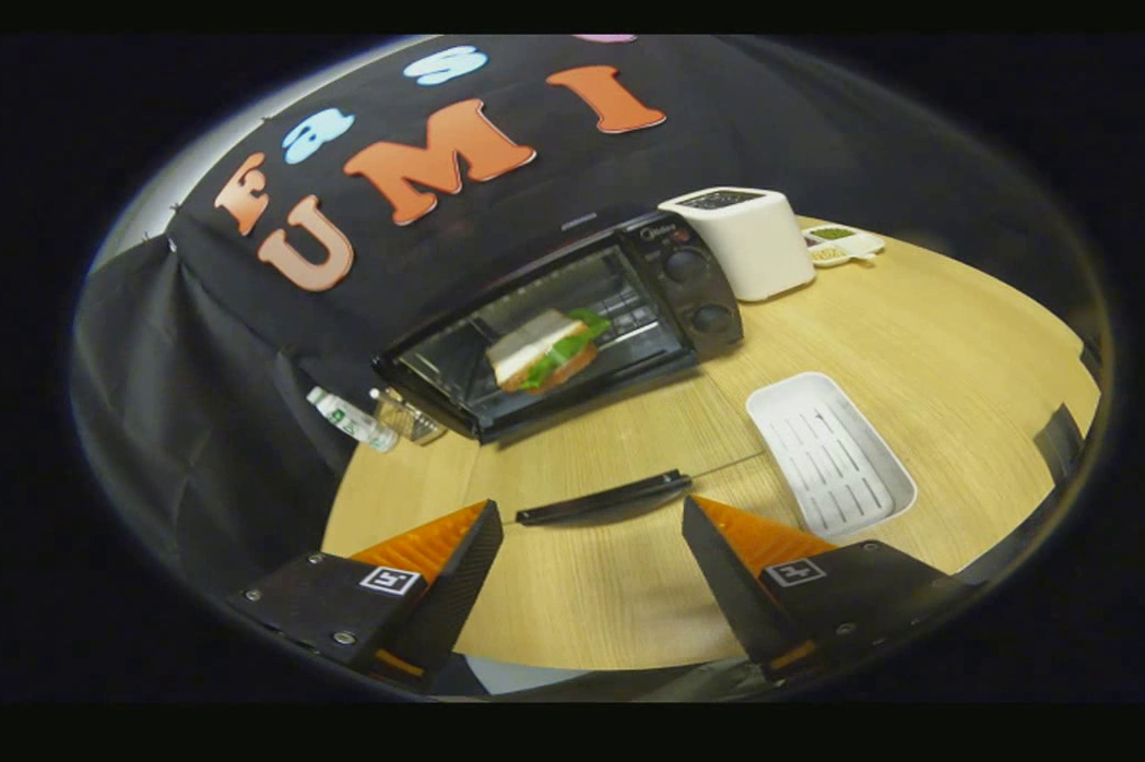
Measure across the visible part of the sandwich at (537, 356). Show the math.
True size ≈ 12.8 cm
Edges: (497, 382), (600, 317)
Size in the image = sqrt((600 - 497)^2 + (382 - 317)^2) = 122 px
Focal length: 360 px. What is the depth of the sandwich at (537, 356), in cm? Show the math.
Distance = focal length * true size / size in the image = 360 * 12.8 / 122 = 37.8 cm
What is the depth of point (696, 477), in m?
0.272
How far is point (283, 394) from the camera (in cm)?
73.8
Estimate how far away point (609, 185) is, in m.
0.622
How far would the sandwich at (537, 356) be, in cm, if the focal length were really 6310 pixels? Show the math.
Distance = focal length * true size / size in the image = 6310 * 12.8 / 122 = 662.0 cm
